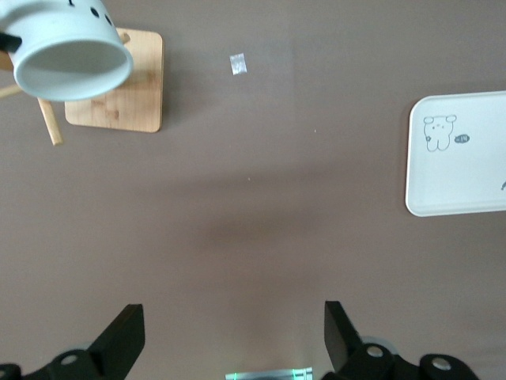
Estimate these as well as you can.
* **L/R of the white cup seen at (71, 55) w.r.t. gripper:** left
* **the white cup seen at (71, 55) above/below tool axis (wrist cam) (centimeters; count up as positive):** +18.8
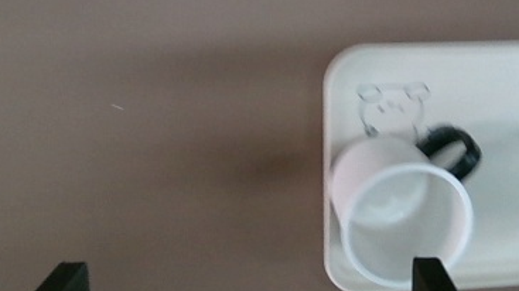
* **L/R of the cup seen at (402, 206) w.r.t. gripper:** right
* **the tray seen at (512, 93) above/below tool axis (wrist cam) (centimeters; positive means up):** +1.1
